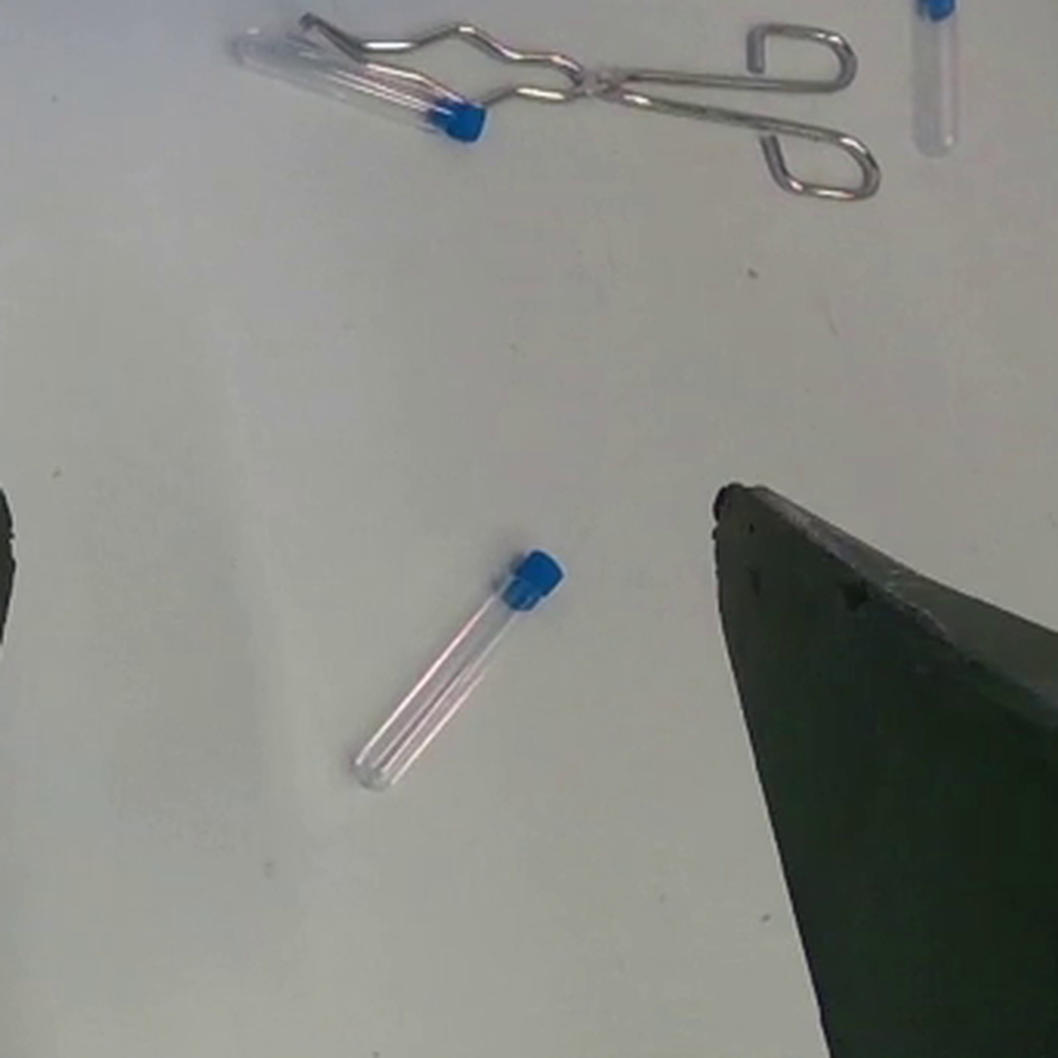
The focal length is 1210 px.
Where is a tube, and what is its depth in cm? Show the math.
Position in the image: (458, 667)
Endpoints: (362, 785), (550, 556)
Span in the image = √((550 - 362)² + (785 - 556)²) = 296 px
Real span ≈ 8.8 cm
Depth = focal length × real span / span in the image = 1210 × 8.8 / 296 = 36.0 cm
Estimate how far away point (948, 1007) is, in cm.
8.9
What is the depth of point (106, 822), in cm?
31.8
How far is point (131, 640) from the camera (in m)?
0.335
